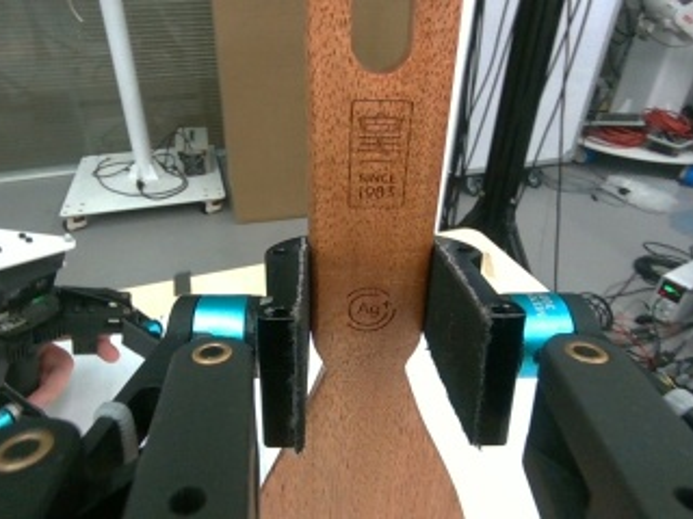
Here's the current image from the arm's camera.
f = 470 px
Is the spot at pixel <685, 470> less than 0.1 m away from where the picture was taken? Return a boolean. true
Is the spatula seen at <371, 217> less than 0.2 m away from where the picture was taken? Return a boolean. true
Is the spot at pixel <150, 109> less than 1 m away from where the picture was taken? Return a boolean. false
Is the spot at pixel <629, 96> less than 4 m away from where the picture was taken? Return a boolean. true
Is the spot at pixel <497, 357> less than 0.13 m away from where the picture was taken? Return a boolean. true
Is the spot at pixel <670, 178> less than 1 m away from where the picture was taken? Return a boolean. false
